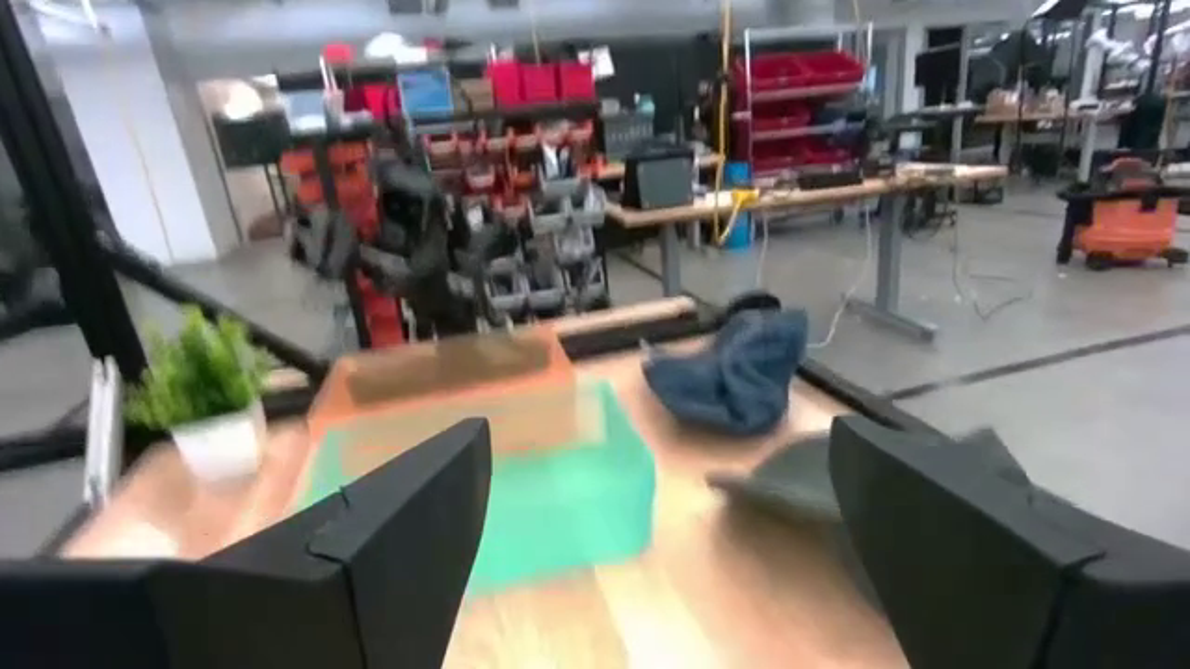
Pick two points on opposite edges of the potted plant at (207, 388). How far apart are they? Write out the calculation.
Actual span ≈ 13.9 cm
Opposite edges: (183, 458), (231, 322)
Span in pixels = √((231 − 183)² + (458 − 322)²) = 144 px
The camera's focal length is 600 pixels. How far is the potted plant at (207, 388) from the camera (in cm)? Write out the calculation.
Depth = focal length × actual span / span in pixels = 600 × 13.9 / 144 = 57.9 cm
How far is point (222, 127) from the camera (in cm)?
482.0
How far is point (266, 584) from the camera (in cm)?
4.7
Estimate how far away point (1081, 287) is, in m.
3.505
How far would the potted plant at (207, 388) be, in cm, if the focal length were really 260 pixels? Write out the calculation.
Depth = focal length × actual span / span in pixels = 260 × 13.9 / 144 = 25.1 cm
